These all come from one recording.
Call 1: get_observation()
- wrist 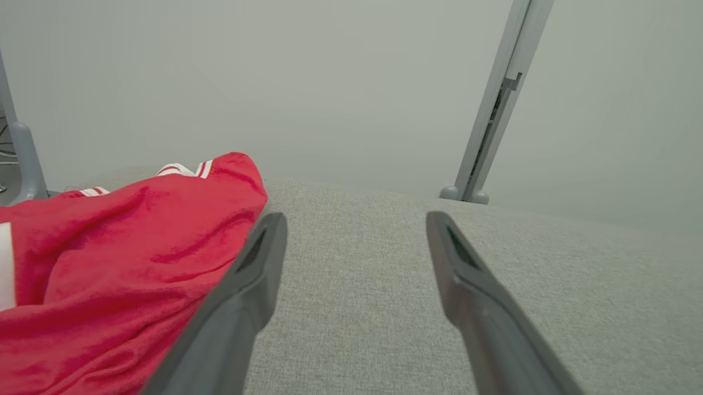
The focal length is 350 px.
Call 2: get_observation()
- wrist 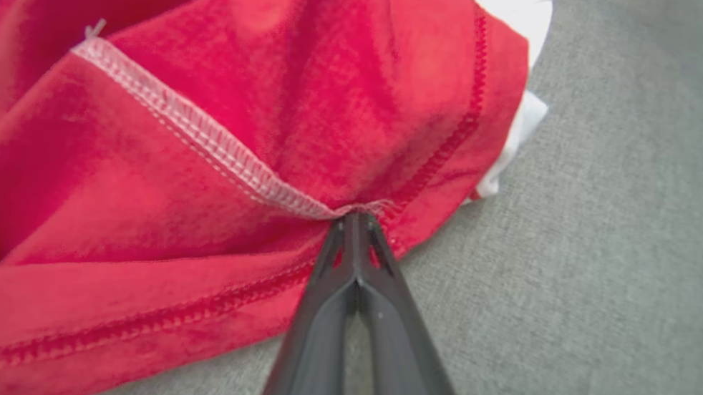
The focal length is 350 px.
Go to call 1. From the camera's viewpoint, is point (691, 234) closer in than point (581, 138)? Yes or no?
no
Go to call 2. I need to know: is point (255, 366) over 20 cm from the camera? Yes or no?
no
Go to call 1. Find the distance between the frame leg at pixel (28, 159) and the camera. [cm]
78.4
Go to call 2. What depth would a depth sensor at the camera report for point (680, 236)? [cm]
11.7
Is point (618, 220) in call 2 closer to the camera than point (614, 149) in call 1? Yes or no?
yes
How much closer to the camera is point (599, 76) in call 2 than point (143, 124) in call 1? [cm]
58.6
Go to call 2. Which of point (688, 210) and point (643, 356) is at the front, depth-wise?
point (643, 356)
